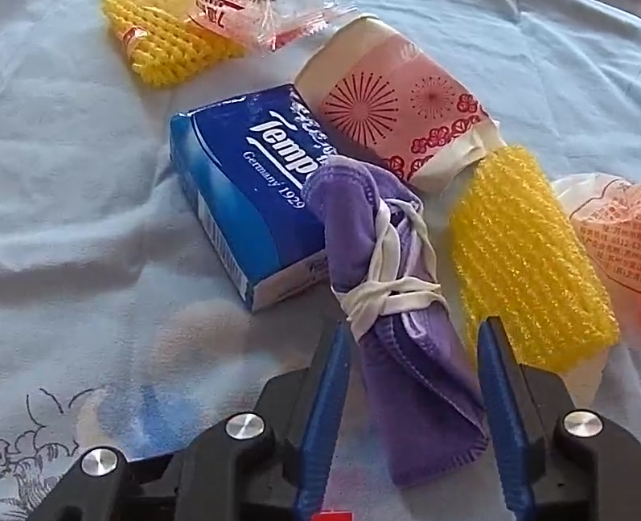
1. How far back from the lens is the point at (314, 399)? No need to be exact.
Roughly 0.09 m.
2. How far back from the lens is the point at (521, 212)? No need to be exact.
Roughly 0.15 m.
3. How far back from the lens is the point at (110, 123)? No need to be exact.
Roughly 0.20 m.
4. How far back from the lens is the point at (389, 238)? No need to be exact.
Roughly 0.15 m.
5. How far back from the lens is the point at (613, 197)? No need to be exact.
Roughly 0.15 m.
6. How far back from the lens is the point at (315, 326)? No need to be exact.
Roughly 0.17 m.
